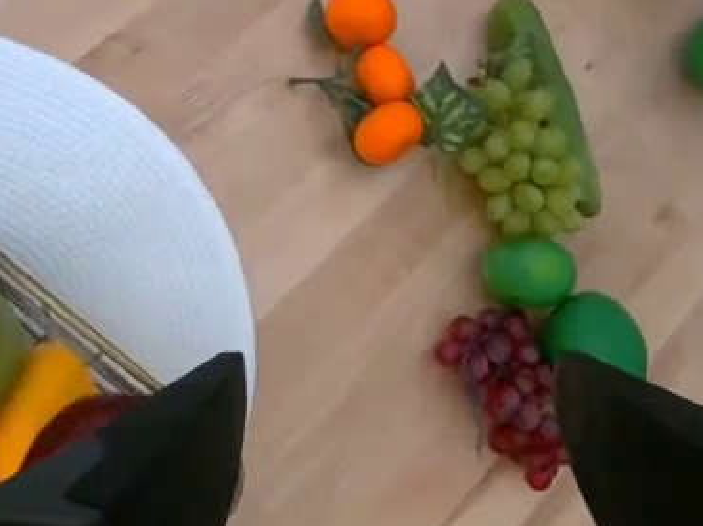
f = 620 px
> Estimate the distance between the camera and the spot at pixel [349, 64].
1: 40.7 centimetres 2: 25.9 centimetres
1
> Please determine whether the spot at pixel [682, 176] is closer to the camera than the spot at pixel [430, 523].
1: No 2: Yes
1
> farther from camera: the spot at pixel [462, 387] than the spot at pixel [684, 228]?
1: Yes 2: No
2
> Camera distance of the spot at pixel [267, 331]?
1: 71.3 centimetres 2: 38.8 centimetres
2
